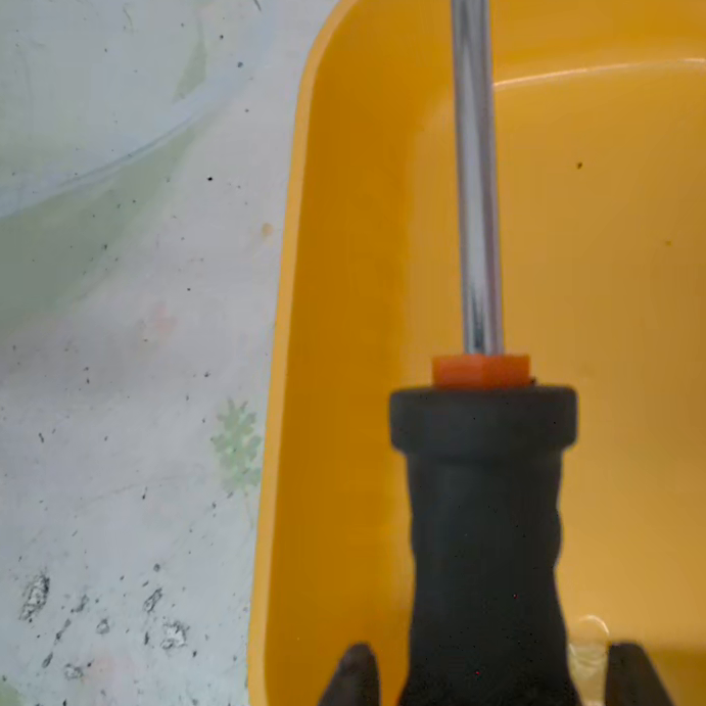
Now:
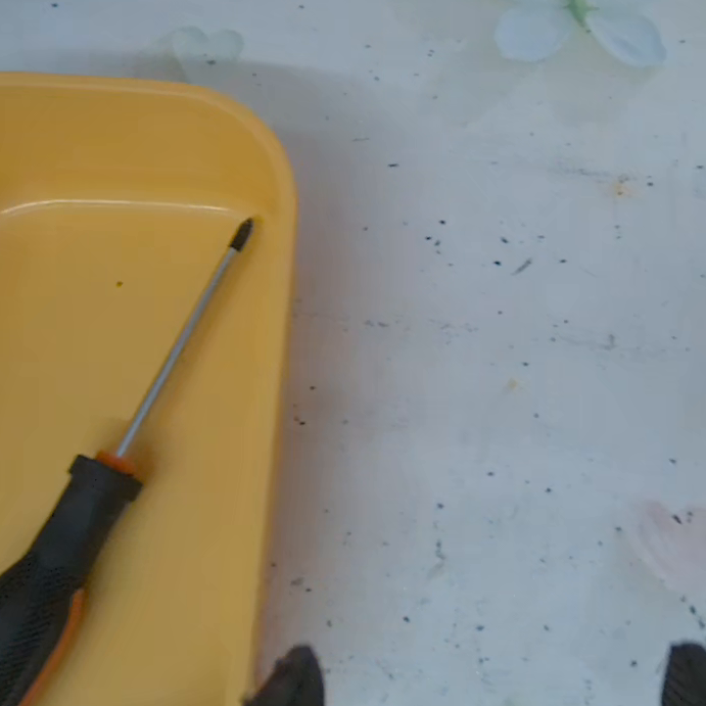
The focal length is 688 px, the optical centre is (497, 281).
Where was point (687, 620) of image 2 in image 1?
out of view
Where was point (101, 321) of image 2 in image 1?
[569, 206]
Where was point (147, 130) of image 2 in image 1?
out of view
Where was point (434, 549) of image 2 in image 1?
out of view
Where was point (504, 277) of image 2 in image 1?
out of view
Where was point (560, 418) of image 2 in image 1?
out of view
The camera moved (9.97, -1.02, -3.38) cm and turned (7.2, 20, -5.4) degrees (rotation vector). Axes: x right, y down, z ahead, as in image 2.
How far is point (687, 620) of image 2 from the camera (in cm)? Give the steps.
Match in image 1: out of view, so can't triangulate
Depth by eye: about 26.3 cm
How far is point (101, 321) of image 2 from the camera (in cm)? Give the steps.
Match in image 1: (569, 206)
Lens distortion: small
Without the rotation = (569, 206) rotated by (-7.2, -20, 5.4) degrees = (328, 288)
Parallax in x = 328 - 101 = 227 px
Pixels from centre = 328 - 497 = -169 px
Depth = (focal length * move right - pixels from centre * move ahead) / parallax = (688 * 9.97 - (-169) * (-3.38)) / 227 = (6859.36 - 571.22) / 227 = 6288.14 / 227 = 27.7 cm
